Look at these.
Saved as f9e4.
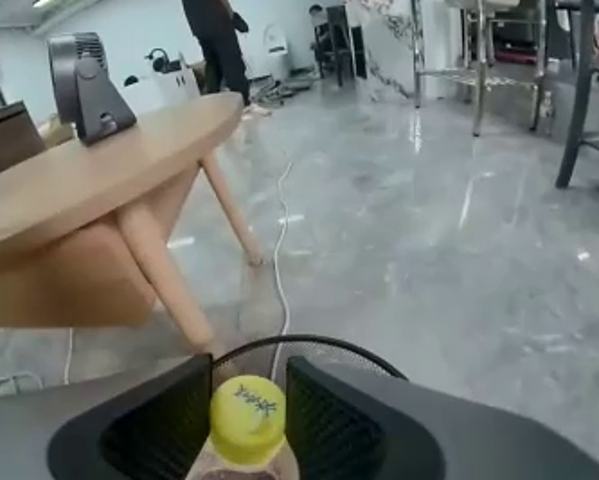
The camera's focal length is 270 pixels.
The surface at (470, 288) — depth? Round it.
approximately 60 centimeters

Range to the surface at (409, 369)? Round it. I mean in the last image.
approximately 48 centimeters

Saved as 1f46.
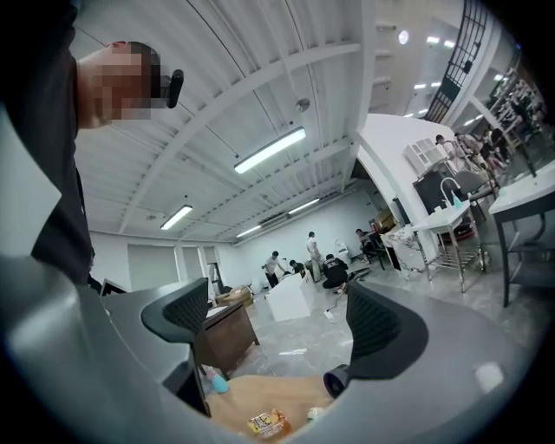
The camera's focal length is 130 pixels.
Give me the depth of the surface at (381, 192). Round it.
approximately 243 centimeters

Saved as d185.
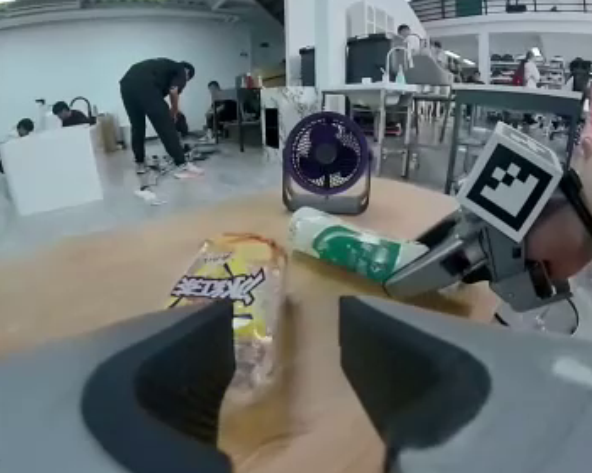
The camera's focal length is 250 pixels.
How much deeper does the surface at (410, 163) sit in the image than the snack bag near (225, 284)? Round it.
approximately 189 centimeters

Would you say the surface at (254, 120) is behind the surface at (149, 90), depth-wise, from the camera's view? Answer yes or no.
yes

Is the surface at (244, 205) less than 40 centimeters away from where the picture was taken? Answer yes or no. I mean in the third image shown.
no

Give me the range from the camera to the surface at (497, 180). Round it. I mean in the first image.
approximately 92 centimeters

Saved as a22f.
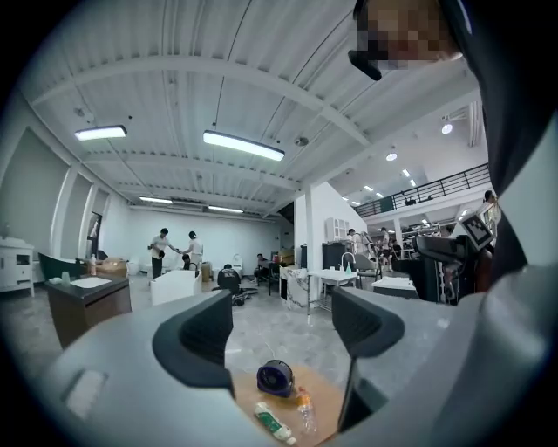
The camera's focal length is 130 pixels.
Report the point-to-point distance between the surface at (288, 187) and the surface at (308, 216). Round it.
approximately 89 centimeters

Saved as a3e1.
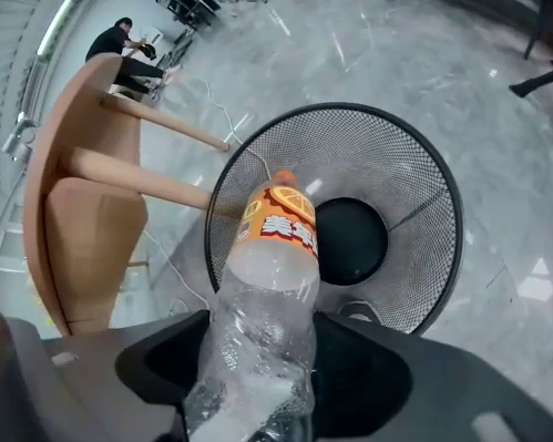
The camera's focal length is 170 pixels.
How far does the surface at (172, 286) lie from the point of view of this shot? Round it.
approximately 66 centimeters

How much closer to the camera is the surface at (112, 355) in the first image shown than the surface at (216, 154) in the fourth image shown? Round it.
164 centimeters

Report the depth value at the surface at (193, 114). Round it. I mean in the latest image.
approximately 84 centimeters

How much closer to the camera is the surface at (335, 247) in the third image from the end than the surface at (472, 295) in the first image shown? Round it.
25 centimeters

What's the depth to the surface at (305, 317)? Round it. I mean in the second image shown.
approximately 191 centimeters

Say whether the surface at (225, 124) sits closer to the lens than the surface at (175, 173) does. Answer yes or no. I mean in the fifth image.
yes

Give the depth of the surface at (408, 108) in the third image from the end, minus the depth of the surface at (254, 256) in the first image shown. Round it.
117 centimeters

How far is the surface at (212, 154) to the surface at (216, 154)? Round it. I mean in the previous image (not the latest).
approximately 9 centimeters

